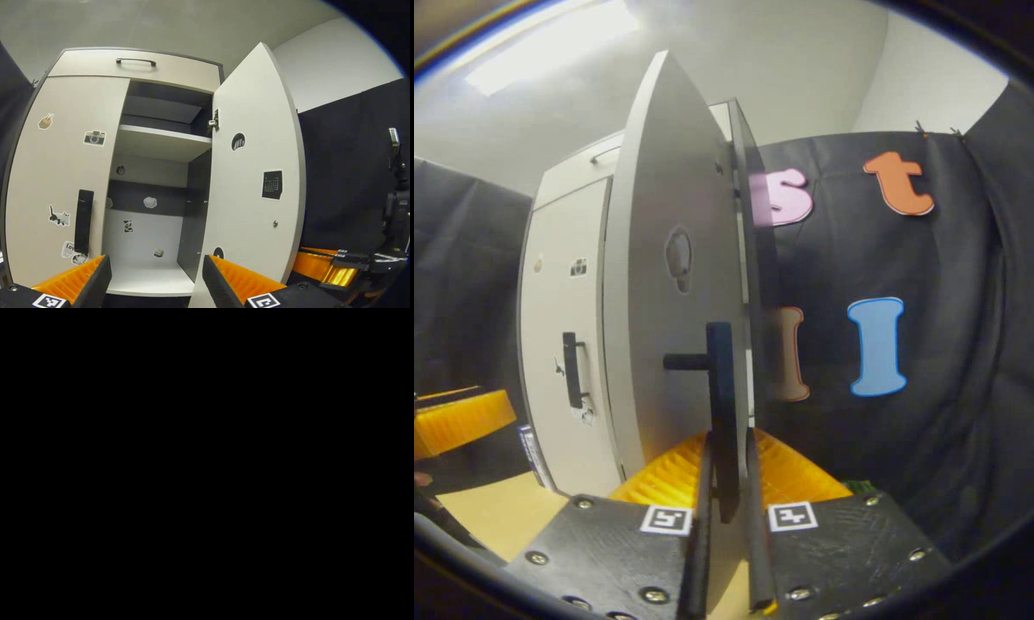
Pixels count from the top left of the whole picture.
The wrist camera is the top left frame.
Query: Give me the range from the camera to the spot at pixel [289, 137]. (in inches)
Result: 8.4
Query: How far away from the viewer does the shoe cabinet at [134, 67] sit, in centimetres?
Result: 43.5
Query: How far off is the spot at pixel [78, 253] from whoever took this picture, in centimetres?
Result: 25.5
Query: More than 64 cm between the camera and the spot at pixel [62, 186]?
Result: No
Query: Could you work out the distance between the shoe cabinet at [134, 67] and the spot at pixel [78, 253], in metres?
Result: 0.545
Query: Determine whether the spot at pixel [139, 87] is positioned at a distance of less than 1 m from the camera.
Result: Yes
